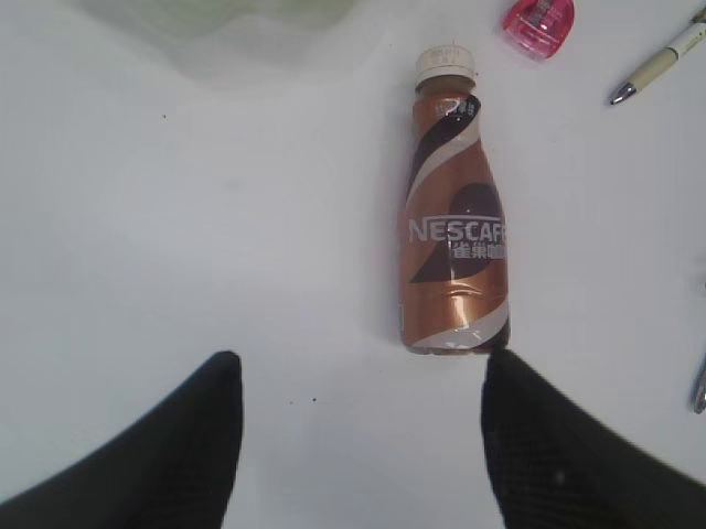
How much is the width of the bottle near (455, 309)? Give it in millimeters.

About 48 mm, judging by the image.

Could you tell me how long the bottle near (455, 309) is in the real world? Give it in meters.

Probably 0.162 m.

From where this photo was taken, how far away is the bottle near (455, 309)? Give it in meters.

Its depth is about 0.264 m.

